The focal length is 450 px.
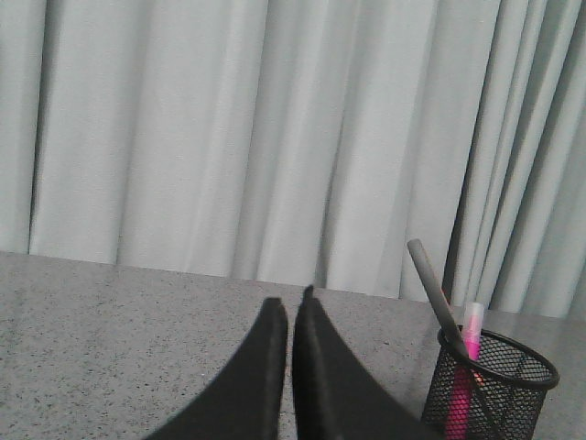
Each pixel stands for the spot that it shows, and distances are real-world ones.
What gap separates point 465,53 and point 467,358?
534 mm

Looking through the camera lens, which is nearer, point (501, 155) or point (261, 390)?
point (261, 390)

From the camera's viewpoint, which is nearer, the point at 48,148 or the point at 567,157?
the point at 48,148

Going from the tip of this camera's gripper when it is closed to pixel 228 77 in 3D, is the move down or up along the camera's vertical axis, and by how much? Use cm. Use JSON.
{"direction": "up", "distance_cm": 19.2}

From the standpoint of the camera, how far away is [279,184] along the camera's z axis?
65.1 cm

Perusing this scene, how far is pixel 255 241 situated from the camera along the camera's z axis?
68.0cm

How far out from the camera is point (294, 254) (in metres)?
0.69

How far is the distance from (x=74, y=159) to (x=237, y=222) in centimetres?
22.5

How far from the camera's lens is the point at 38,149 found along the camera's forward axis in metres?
0.56

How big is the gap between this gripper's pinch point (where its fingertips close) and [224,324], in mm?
419

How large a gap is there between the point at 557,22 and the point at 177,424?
0.87m

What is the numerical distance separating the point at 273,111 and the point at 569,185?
0.56 m

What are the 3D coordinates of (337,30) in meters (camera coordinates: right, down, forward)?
(0.061, -0.237, 0.628)

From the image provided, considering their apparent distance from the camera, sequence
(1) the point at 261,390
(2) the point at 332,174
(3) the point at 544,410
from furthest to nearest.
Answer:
(2) the point at 332,174 > (3) the point at 544,410 > (1) the point at 261,390

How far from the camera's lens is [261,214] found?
2.211 feet

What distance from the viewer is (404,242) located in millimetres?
741

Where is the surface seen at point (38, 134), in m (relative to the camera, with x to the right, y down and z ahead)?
(-0.310, -0.082, 0.555)

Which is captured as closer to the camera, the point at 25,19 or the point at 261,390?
the point at 261,390

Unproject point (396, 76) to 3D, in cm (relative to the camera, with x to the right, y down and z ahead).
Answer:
(15.0, -18.2, 66.0)

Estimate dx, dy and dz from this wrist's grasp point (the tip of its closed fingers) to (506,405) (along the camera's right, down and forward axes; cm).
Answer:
(15.2, 11.2, 20.7)

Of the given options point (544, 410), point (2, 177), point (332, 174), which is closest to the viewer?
point (544, 410)

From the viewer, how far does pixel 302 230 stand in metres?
0.68

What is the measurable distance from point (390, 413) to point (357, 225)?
0.64m

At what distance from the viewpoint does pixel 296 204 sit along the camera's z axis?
666mm

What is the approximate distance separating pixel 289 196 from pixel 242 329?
217 mm

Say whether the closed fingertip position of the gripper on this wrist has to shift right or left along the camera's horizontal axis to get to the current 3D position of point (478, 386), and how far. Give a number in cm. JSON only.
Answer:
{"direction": "right", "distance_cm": 13.5}

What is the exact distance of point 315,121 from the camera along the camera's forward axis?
2.118ft
